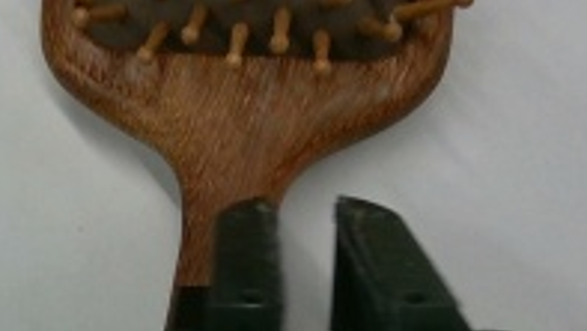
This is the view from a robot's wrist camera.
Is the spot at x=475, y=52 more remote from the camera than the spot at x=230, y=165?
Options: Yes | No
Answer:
Yes
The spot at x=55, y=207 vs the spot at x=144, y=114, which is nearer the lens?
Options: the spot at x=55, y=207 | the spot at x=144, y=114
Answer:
the spot at x=144, y=114
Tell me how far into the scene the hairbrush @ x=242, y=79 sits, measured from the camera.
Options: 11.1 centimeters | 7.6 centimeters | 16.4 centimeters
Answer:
11.1 centimeters
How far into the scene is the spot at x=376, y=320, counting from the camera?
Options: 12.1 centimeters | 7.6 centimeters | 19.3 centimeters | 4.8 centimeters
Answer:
7.6 centimeters
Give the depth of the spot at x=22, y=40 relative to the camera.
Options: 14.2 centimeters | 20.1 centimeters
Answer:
14.2 centimeters
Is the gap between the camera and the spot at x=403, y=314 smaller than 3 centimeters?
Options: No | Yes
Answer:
No
